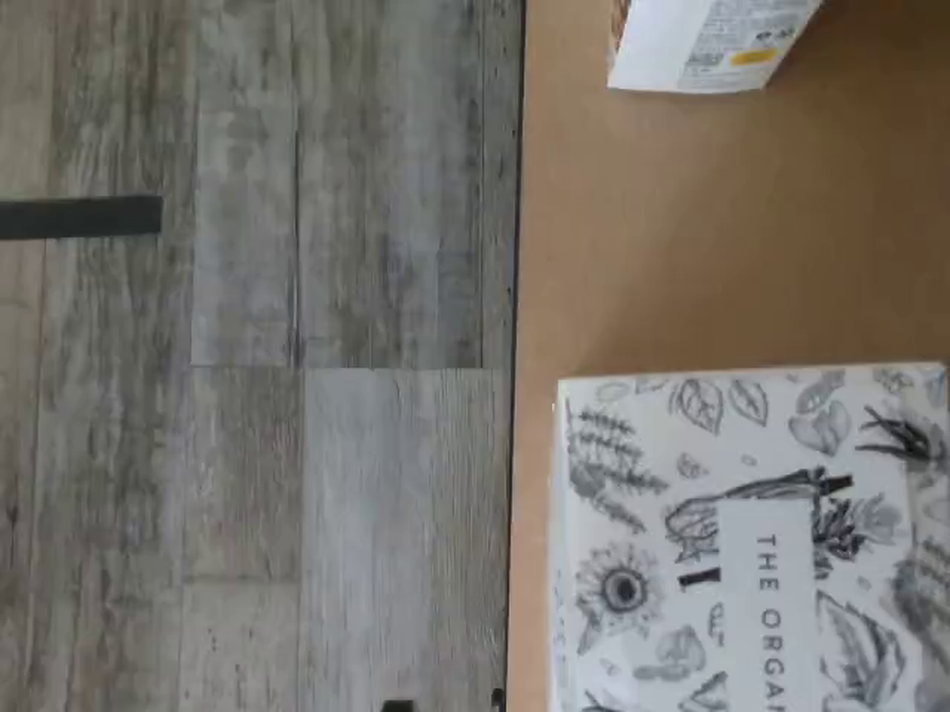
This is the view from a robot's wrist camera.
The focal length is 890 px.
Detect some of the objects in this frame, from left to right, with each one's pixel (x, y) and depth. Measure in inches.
black tape strip: [118, 215]; 16.5 in
white floral box: [771, 540]; 5.6 in

